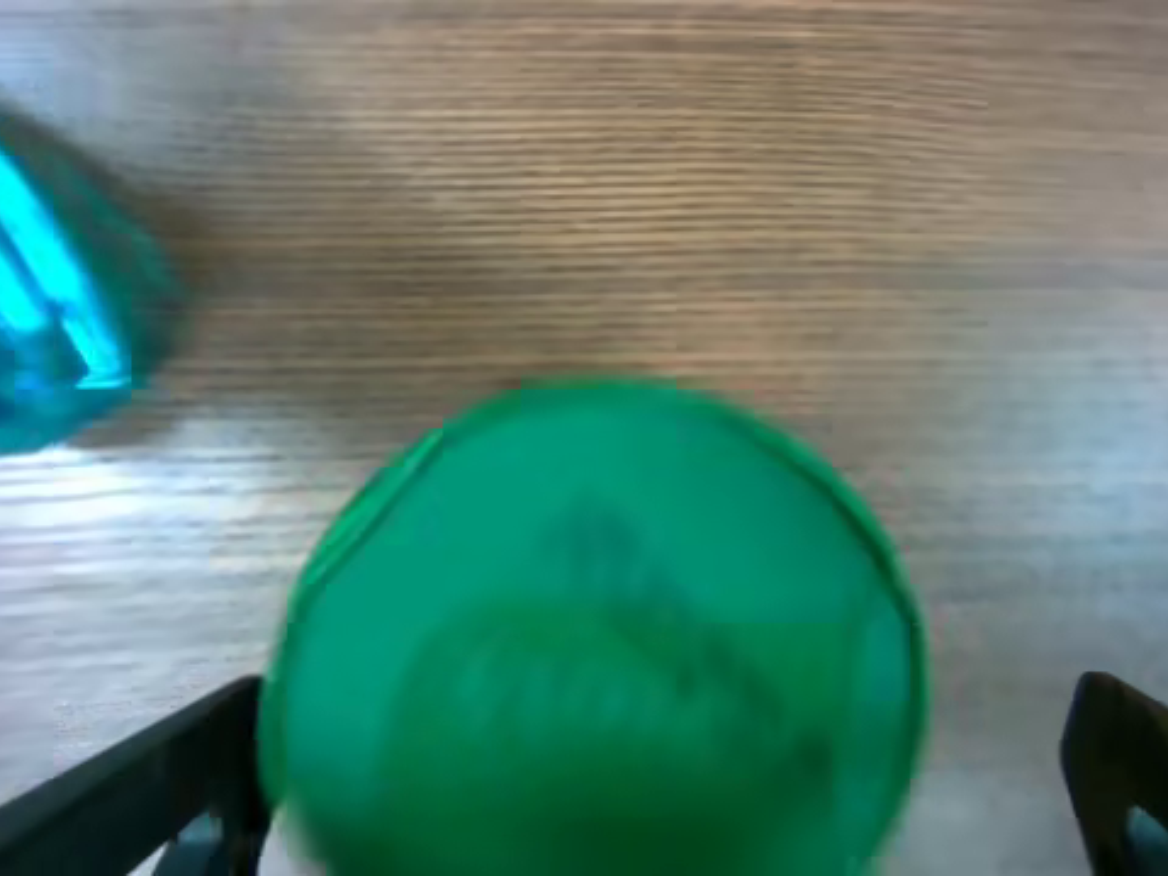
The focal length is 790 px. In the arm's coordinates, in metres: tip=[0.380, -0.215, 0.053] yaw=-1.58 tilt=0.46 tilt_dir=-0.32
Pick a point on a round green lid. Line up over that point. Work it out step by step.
Round green lid: pixel (597, 680)
Where the gripper would land: (669, 718)
Offset right in the image ≈ -0.009 m
Offset up in the image ≈ 0.010 m
Image right, in the arm's axes = (cos(yaw), sin(yaw)) = (cos(-1.58), sin(-1.58)) = (-0.009, -1.000)
Image up, in the arm's axes = (-sin(yaw), cos(yaw)) = (1.000, -0.009)
Move = offset right · image right + offset up · image up = -0.009 · (-0.009, -1.000) + 0.010 · (1.000, -0.009) = (0.010, 0.009) m
Target = tip + move = (0.380, -0.215) + (0.010, 0.009) = (0.390, -0.206) m
Distance to move = √(0.010² + 0.009²) = 0.013 m
Lined up already (within 0.02 m)? 0.013 < 0.02, so yes
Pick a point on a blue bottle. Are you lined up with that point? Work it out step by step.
Blue bottle: pixel (35, 283)
Where the gripper would land: (669, 718)
Offset right in the image ≈ -0.096 m
Offset up in the image ≈ 0.056 m
Image right, in the arm's axes = (cos(yaw), sin(yaw)) = (cos(-1.58), sin(-1.58)) = (-0.009, -1.000)
Image up, in the arm's axes = (-sin(yaw), cos(yaw)) = (1.000, -0.009)
Move = offset right · image right + offset up · image up = -0.096 · (-0.009, -1.000) + 0.056 · (1.000, -0.009) = (0.057, 0.095) m
Target = tip + move = (0.380, -0.215) + (0.057, 0.095) = (0.437, -0.120) m
Distance to move = √(0.057² + 0.095²) = 0.111 m
Lined up (within 0.02 m)? 0.111 ≥ 0.02, so no
